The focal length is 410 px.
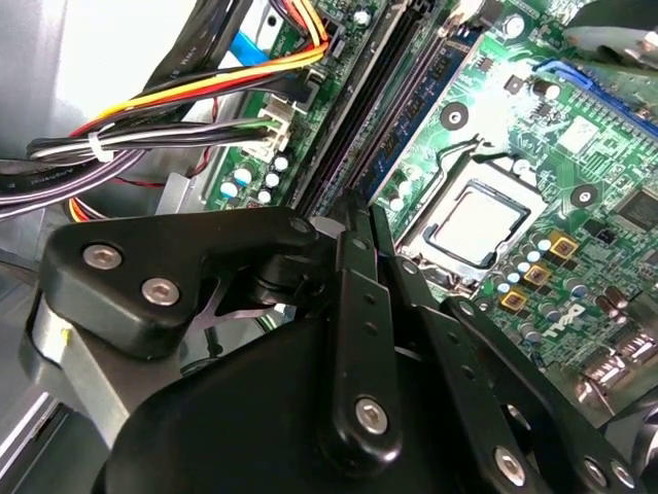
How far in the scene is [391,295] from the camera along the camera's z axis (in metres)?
0.120

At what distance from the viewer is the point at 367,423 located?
0.064 metres

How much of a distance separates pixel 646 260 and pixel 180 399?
0.233 metres

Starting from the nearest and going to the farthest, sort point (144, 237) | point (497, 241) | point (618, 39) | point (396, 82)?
point (144, 237)
point (618, 39)
point (396, 82)
point (497, 241)

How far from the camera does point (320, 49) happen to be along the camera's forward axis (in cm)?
13.4

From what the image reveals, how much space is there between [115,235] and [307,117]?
110 mm

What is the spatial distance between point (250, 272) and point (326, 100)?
0.301 ft

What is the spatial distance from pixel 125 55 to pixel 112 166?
0.075 metres

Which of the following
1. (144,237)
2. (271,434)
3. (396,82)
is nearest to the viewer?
(271,434)

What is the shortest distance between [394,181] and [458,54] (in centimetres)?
5.9

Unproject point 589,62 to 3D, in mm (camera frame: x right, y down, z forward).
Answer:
(87, -62, 135)

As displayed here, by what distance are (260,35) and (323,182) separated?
0.066m

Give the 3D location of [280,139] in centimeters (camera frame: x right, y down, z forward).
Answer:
(-1.9, -4.3, 16.1)

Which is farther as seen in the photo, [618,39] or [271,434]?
[618,39]

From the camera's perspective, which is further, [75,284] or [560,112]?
[560,112]

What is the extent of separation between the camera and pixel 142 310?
6.9 centimetres

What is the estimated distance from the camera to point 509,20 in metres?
0.154

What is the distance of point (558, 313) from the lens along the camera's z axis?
220 mm

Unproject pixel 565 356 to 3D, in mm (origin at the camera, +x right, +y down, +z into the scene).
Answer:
(140, 65, 241)

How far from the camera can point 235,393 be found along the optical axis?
67 millimetres

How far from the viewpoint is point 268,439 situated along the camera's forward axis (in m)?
0.062

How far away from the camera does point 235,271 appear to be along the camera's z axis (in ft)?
0.339
